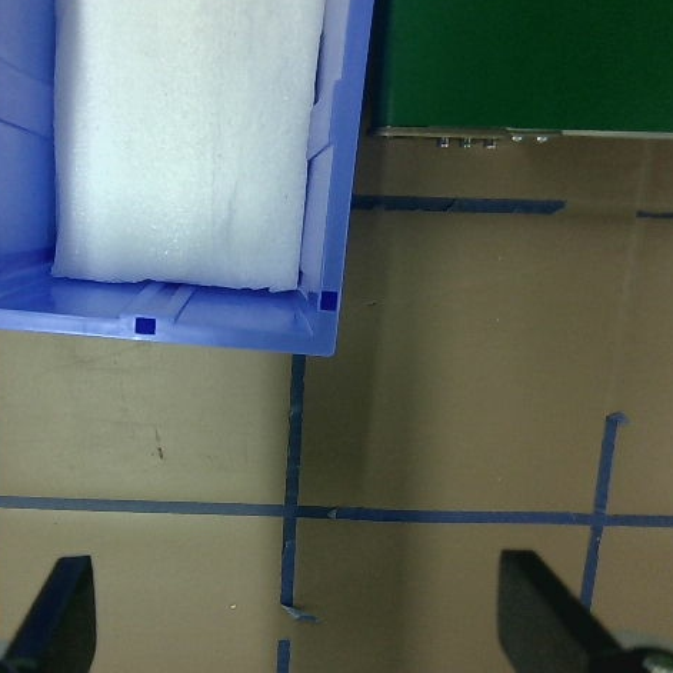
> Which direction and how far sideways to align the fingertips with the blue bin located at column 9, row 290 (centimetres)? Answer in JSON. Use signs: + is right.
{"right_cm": -14.9}
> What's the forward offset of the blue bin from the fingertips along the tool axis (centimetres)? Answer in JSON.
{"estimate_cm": 23.3}
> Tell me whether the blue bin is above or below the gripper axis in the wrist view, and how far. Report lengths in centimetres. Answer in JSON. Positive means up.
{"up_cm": 5.6}
